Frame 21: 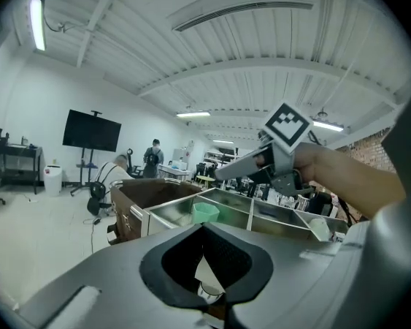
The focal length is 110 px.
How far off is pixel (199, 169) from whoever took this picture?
approximately 15.5 ft
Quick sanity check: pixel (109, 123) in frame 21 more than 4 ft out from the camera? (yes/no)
yes
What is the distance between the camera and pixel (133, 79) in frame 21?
approximately 6.6 ft
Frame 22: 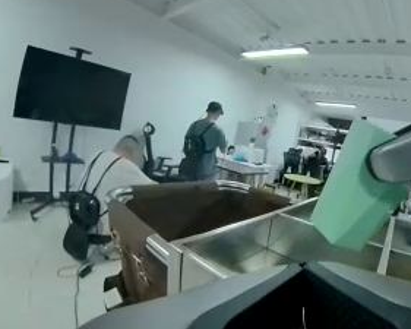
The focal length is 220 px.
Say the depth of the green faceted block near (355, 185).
approximately 0.4 ft
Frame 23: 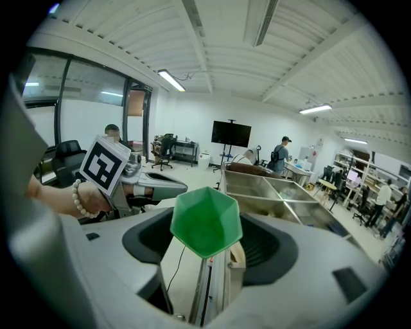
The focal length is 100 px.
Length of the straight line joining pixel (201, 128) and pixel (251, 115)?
approximately 6.0 ft
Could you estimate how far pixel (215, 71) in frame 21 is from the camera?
approximately 4.9 ft
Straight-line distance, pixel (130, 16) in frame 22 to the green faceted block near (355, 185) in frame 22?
approximately 11.6 ft
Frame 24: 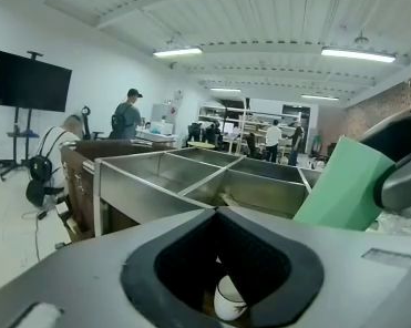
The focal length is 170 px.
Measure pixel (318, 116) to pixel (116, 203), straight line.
approximately 17.7 ft
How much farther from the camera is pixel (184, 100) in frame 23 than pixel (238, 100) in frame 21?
2.3 ft
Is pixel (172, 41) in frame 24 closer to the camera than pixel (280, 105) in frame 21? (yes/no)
no
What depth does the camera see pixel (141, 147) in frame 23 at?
approximately 10.2 ft
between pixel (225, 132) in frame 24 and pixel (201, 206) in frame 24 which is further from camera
pixel (225, 132) in frame 24
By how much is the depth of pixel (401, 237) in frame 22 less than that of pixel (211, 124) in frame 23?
9.5 ft
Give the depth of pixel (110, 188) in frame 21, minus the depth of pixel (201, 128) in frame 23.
-10.0 ft
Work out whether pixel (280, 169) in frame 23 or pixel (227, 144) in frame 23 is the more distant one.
pixel (227, 144) in frame 23
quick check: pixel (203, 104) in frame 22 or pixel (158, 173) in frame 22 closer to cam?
pixel (158, 173) in frame 22
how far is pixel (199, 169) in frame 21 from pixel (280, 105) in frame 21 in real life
approximately 15.1 ft
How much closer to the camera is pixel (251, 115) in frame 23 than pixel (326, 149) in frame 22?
2.7 ft
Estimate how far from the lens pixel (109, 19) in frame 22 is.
approximately 8.7 ft
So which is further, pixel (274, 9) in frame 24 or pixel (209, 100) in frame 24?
pixel (209, 100) in frame 24
